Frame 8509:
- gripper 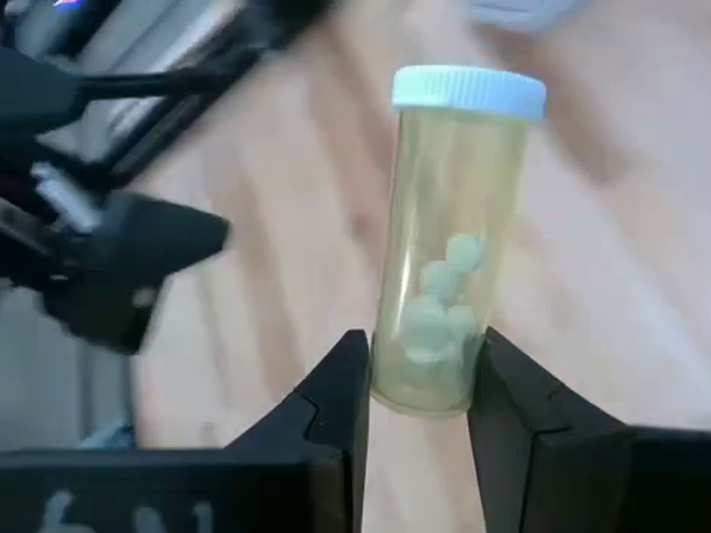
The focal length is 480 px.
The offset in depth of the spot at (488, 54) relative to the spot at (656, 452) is 374 mm.
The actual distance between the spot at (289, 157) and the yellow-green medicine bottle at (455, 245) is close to 466 mm.
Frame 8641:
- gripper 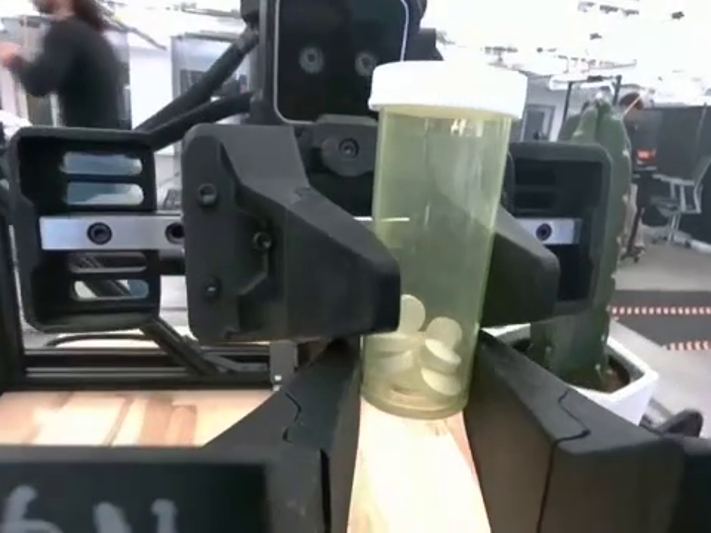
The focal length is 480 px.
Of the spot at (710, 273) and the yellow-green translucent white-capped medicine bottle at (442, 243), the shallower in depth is the yellow-green translucent white-capped medicine bottle at (442, 243).
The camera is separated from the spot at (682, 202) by 4752 mm.
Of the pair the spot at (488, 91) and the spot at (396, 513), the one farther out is the spot at (396, 513).
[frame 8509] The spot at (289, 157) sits 528 mm from the camera.
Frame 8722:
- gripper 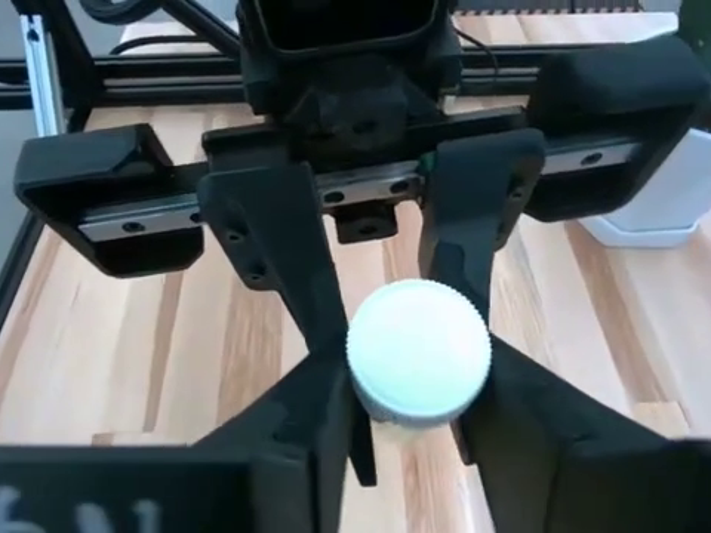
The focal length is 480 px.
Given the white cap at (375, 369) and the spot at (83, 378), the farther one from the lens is the spot at (83, 378).
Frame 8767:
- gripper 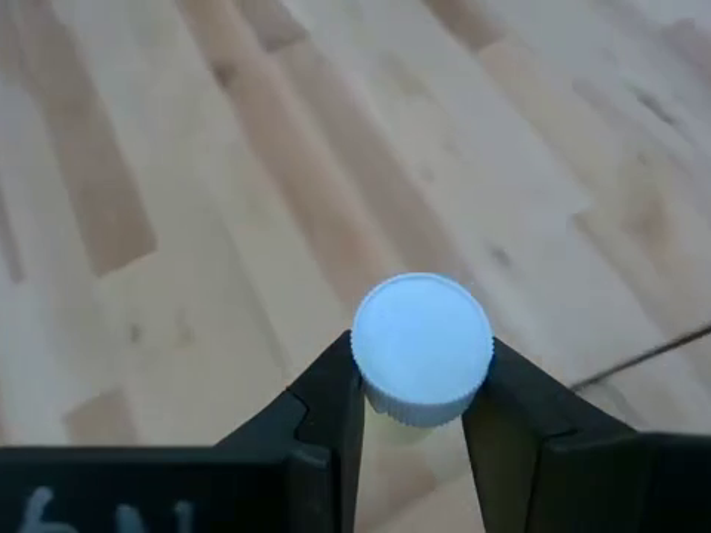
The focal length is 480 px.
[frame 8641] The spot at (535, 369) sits 84 mm from the camera.
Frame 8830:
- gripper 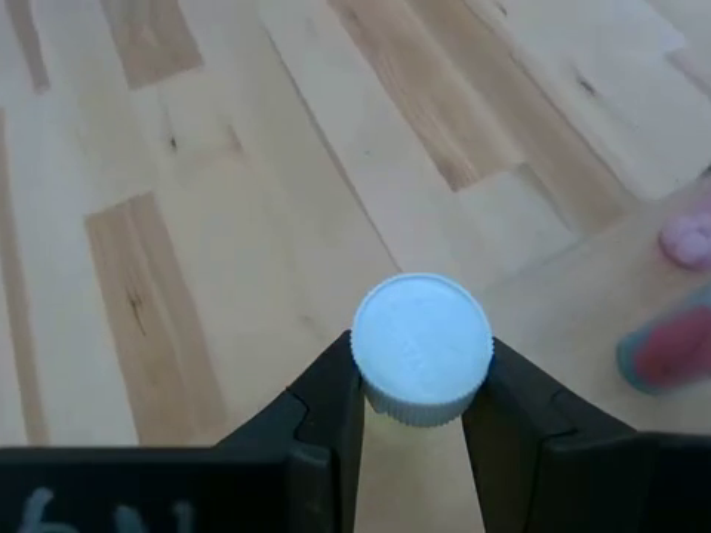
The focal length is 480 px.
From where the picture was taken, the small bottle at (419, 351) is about 85 mm away.
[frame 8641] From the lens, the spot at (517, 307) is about 94 mm away.
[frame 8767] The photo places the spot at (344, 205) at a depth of 324 mm.
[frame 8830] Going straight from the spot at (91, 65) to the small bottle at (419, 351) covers 306 mm.
